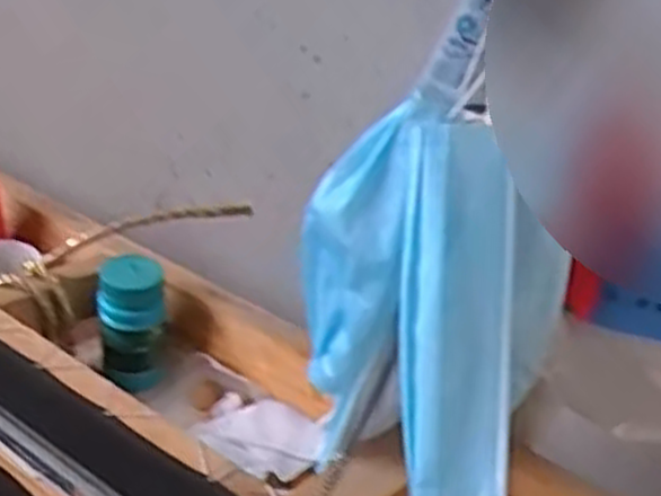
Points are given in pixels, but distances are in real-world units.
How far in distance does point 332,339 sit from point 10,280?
249 millimetres

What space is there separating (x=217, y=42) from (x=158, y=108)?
3.45 inches

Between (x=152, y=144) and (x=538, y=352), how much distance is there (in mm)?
590

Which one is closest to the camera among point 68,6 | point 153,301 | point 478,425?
point 478,425

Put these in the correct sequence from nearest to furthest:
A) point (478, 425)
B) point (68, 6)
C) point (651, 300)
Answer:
1. point (478, 425)
2. point (651, 300)
3. point (68, 6)

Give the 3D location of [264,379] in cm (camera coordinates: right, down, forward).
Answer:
(-4.4, 8.7, 59.3)

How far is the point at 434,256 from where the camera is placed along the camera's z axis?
413mm

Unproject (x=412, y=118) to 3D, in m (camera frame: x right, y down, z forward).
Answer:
(0.037, -0.059, 0.433)

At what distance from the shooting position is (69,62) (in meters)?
0.789

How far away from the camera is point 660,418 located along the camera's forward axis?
501 millimetres

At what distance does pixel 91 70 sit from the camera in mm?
806

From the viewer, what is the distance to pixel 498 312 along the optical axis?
1.357 ft

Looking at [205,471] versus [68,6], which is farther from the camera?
[68,6]

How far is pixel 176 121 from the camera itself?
0.915 m

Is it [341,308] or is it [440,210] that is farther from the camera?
[341,308]

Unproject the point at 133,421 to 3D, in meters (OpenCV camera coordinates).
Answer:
(-0.108, 0.095, 0.483)

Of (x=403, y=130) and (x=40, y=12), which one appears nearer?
(x=403, y=130)

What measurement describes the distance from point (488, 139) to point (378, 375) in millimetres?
133

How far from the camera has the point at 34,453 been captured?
539 mm

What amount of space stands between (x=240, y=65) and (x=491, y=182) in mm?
550

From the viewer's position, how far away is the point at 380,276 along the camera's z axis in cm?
44.7

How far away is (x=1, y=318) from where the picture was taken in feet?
1.780

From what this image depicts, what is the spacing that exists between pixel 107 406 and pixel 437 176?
0.726ft
